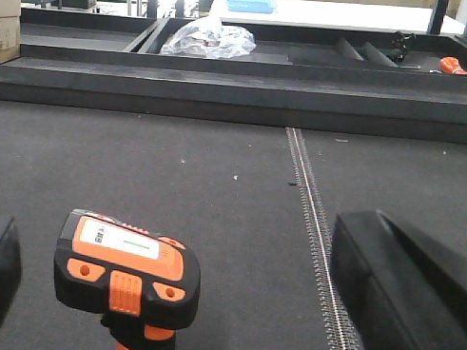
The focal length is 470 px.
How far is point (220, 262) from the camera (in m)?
0.566
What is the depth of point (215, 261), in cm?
56.9
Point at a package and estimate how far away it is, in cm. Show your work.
Position in the image: (204, 37)
Edges: (176, 34), (254, 42)
Span in the image = √((254 - 176)² + (42 - 34)²) = 78 px
True span ≈ 28.4 cm
Distance from the camera = focal length · true span / span in the image = 470 · 28.4 / 78 = 171.1 cm
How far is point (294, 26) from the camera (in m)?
1.929
